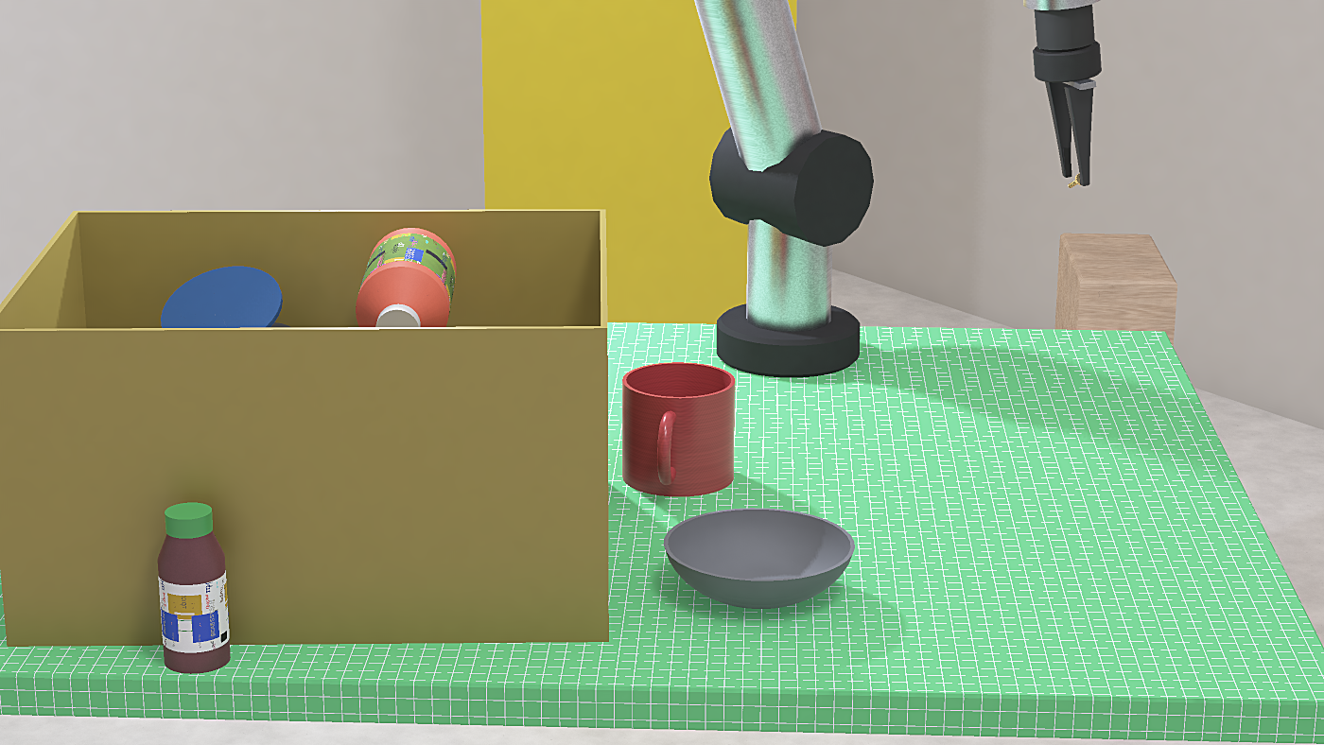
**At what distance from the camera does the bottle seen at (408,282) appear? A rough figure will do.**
1.7 meters

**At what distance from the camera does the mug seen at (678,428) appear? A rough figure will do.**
1.9 meters

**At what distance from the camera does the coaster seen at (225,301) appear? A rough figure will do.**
1.8 meters

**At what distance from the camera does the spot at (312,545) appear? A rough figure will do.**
1.6 meters

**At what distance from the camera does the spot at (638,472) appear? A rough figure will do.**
1.9 meters

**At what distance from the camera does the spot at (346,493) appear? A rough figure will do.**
1.6 meters

